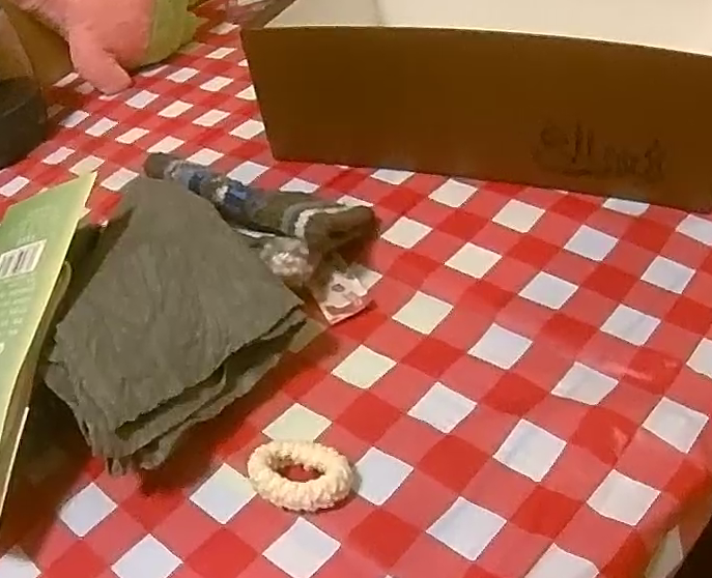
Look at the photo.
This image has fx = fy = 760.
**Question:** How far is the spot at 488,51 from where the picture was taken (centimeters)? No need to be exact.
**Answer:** 48 centimeters

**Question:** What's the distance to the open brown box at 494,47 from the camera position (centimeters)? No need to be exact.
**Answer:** 48 centimeters

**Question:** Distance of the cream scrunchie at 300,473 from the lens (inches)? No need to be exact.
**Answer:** 15 inches

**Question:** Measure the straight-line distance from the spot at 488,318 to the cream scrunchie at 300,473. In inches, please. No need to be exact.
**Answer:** 6 inches

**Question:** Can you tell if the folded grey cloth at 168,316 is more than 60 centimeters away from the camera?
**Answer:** No

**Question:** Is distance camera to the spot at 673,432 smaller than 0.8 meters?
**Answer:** Yes

